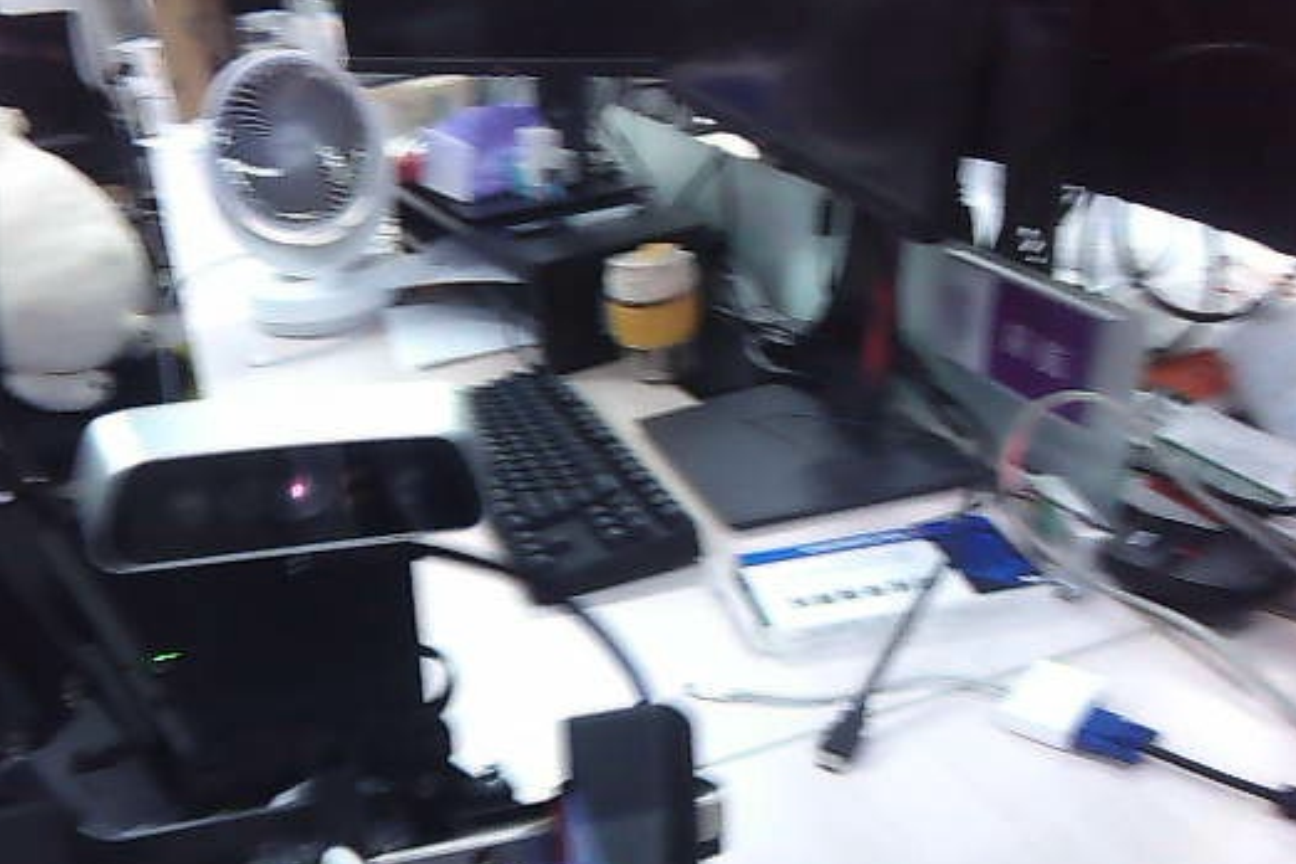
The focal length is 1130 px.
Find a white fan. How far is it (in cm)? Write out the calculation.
Location: (301, 180)
Endpoints: (220, 204), (389, 174)
Size in the image = √((389 - 220)² + (204 - 174)²) = 172 px
Actual size ≈ 19.8 cm
Depth = focal length × actual size / size in the image = 1130 × 19.8 / 172 = 130.1 cm
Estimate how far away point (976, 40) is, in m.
0.571
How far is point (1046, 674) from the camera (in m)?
0.672
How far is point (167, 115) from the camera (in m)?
2.673
